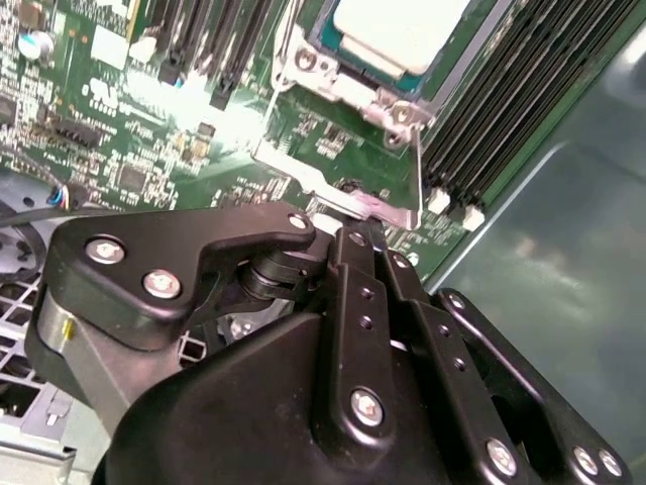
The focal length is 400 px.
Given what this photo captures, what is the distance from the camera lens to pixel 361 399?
6.4 centimetres

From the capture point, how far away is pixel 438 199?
180mm

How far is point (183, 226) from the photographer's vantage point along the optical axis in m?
0.089

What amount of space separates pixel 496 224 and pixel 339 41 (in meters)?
0.113

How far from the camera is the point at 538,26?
15.8 centimetres

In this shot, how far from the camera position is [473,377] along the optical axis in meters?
0.082

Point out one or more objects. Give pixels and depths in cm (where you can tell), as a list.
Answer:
- cpu cover (361, 89): 16.5 cm
- locking lever (388, 211)

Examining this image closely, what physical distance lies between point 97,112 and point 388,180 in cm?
13.4

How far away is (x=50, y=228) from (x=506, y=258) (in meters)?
0.236

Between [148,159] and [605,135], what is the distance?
19.5cm

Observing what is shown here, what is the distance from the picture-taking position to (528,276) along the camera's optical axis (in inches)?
6.55

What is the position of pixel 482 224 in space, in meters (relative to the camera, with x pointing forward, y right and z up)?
(0.203, 0.082, 0.008)

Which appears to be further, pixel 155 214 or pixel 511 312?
pixel 511 312

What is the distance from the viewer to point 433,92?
0.556 ft

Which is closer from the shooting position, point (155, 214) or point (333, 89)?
point (155, 214)

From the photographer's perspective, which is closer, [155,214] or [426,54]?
[155,214]

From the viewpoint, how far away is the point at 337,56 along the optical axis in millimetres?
158

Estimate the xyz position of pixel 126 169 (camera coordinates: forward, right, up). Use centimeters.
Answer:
(18.7, -9.1, 3.3)
